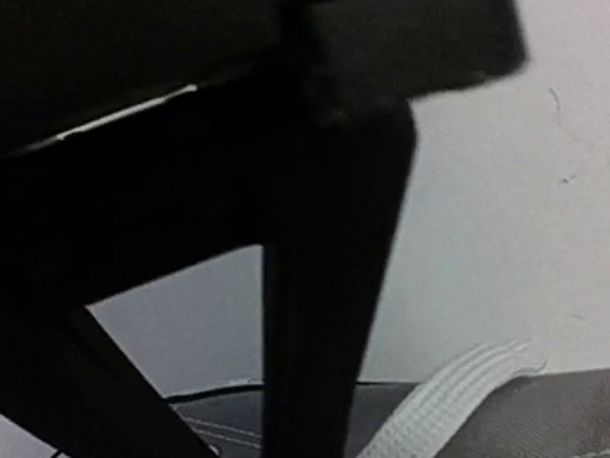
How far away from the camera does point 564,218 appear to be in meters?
0.190

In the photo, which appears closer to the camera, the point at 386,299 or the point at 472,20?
the point at 472,20

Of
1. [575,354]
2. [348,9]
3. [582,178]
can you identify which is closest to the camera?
[348,9]

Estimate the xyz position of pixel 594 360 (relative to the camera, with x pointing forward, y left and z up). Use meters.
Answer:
(0.166, -0.087, -0.038)

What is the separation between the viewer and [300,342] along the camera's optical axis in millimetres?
80

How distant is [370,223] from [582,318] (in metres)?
0.131

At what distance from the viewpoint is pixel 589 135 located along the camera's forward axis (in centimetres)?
19.8

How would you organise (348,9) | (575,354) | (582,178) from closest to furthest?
(348,9) < (575,354) < (582,178)

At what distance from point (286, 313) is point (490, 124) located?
166mm

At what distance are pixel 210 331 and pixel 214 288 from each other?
0.061ft

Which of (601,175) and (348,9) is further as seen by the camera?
(601,175)

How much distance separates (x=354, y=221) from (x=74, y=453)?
0.155ft

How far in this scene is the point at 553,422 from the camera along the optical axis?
0.117 m

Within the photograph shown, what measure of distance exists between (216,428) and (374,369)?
0.058 metres

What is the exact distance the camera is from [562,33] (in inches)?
8.69

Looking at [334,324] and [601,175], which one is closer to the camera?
[334,324]

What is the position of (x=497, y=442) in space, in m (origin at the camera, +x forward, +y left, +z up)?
(0.119, -0.041, -0.045)

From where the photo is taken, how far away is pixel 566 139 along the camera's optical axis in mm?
201

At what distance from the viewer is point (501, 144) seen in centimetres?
21.3

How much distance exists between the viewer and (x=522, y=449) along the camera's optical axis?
0.116 meters

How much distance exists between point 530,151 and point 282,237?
0.162 m

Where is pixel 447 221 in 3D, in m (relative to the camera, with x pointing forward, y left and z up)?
(0.211, -0.050, 0.003)

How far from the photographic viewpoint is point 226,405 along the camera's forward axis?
0.185m
